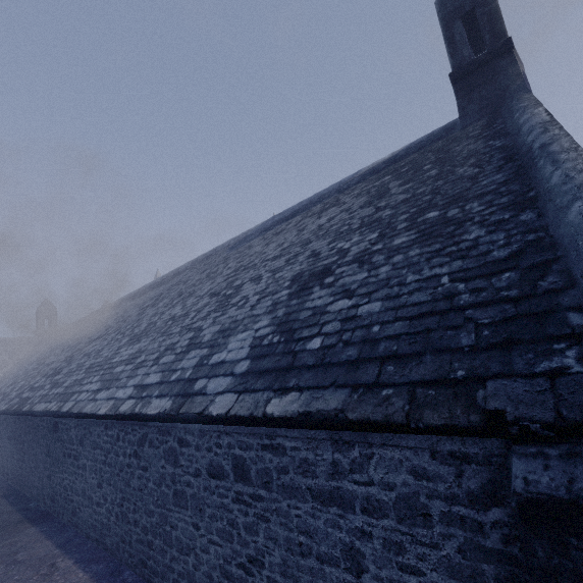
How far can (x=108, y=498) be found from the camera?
6791 millimetres

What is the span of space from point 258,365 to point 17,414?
496 inches

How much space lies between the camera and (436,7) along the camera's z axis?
869 centimetres

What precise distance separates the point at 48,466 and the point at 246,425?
964 centimetres

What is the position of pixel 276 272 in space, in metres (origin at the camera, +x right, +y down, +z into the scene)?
(-0.33, -0.42, 7.42)

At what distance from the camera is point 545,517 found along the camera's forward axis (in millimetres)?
1914

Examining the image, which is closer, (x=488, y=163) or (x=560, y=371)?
(x=560, y=371)

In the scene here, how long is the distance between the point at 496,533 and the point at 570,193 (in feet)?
10.6

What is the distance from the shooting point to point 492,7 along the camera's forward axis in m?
7.80

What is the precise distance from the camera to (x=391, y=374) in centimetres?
312

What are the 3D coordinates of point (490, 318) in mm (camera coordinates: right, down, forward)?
(1823, 252, 2977)

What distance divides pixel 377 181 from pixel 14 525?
13.5 metres

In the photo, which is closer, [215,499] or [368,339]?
[368,339]

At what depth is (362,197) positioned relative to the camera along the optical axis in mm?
8142

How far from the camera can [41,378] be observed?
14.9 meters

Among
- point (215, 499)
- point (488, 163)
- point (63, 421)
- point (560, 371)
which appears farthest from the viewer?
point (63, 421)

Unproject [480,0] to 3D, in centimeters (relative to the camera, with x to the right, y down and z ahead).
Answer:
(454, -697, 799)

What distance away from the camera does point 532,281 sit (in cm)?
303

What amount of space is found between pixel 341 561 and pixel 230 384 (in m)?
2.45

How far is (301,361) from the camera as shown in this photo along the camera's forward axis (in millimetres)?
4160

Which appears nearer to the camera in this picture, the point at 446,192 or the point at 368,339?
the point at 368,339

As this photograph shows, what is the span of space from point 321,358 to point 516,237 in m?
2.58

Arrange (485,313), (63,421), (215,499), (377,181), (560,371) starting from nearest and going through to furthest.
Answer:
(560,371) < (485,313) < (215,499) < (377,181) < (63,421)
